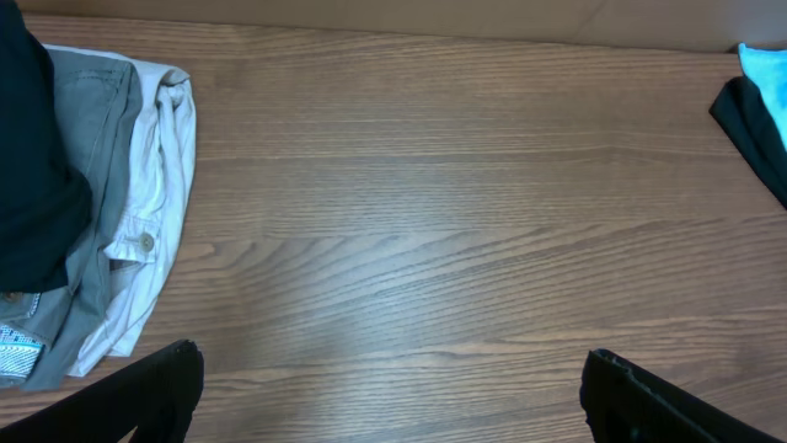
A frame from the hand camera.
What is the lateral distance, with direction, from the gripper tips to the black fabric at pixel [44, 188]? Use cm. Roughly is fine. Left by 23 centimetres.
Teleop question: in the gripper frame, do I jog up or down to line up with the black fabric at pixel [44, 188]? Down.
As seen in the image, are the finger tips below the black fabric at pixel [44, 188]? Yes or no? Yes.
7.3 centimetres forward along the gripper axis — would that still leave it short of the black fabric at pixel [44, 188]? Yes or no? Yes.
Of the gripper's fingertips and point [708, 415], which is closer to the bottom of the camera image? Point [708, 415].
